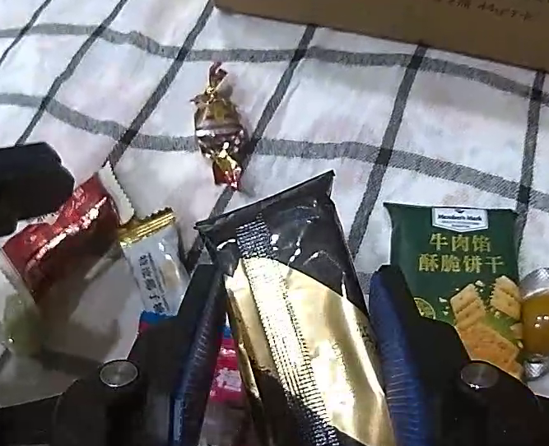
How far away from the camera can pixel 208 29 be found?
0.813 ft

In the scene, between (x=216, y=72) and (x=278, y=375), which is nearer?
(x=278, y=375)

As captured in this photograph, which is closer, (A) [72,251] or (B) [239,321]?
(B) [239,321]

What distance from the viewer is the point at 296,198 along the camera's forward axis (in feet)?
0.431

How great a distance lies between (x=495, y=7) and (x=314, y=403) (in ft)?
0.559

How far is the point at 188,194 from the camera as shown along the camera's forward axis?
0.212 m

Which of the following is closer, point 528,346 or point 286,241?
point 286,241

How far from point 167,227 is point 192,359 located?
11.2 cm

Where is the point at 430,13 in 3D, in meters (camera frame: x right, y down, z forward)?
(0.068, -0.090, 0.200)

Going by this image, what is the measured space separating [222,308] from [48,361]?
4.61 inches

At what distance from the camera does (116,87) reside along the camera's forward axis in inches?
9.47

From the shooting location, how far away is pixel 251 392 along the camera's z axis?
11.3 cm

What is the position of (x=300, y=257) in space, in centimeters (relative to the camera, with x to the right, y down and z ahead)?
(0.6, 0.8, 12.2)

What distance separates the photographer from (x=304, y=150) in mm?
212

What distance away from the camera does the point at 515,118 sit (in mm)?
204

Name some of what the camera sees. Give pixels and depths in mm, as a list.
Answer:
- pale green wrapped sweet (24, 319): 192 mm
- small round foil-cupped yellow sweet (548, 316): 158 mm
- long black-and-gold wrapper (311, 339): 112 mm
- white-and-gold candy bar (155, 263): 192 mm
- red snack packet (60, 240): 190 mm
- green cracker packet (462, 273): 167 mm

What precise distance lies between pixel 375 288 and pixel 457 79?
143 mm

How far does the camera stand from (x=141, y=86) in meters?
0.238
